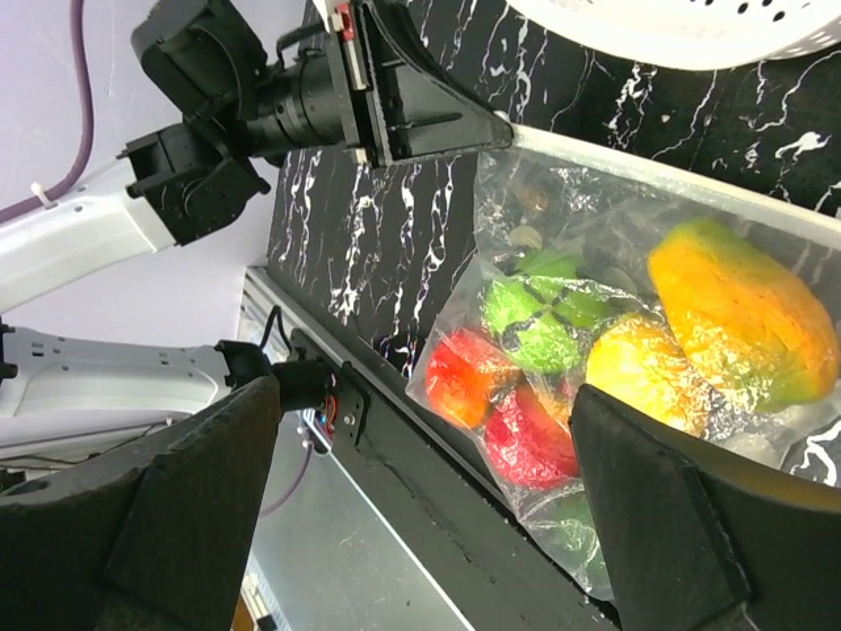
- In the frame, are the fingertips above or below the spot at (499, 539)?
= above
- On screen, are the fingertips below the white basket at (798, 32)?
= yes
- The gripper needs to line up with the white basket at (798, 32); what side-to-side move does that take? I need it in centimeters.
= right by 14.9
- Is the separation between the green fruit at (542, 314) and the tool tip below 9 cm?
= no
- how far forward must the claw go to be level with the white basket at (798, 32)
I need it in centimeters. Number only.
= 13.4
